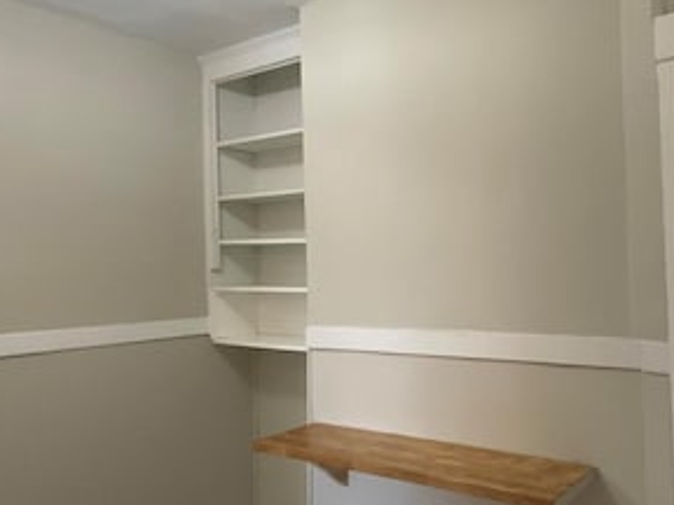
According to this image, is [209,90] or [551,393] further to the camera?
[209,90]

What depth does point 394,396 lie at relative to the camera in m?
2.13

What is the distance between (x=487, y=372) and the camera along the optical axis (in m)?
1.85

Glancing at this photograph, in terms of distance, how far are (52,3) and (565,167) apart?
2189 millimetres

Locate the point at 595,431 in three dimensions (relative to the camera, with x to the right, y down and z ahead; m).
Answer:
(0.76, 0.52, 1.58)

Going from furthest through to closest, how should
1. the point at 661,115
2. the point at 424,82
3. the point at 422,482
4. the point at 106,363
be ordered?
the point at 106,363, the point at 424,82, the point at 422,482, the point at 661,115

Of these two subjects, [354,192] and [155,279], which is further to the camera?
[155,279]

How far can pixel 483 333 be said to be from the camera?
73.1 inches

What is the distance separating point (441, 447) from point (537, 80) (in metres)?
1.22

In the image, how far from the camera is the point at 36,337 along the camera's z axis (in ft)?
8.86

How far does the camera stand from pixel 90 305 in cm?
285

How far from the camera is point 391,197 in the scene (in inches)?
84.4

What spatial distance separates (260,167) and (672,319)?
2.33m

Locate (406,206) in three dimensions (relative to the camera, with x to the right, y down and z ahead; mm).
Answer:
(271, -160, 2094)

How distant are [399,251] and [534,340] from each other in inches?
24.1

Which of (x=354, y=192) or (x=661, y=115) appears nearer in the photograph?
(x=661, y=115)

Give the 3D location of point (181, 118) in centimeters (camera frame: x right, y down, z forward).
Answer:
(-69, -65, 316)

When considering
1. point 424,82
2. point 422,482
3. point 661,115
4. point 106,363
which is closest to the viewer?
point 661,115

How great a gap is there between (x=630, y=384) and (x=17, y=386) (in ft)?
7.61

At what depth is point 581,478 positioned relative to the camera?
151cm

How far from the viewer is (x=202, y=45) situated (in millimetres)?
3099

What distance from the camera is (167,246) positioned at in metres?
3.09

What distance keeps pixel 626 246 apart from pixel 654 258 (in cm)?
9
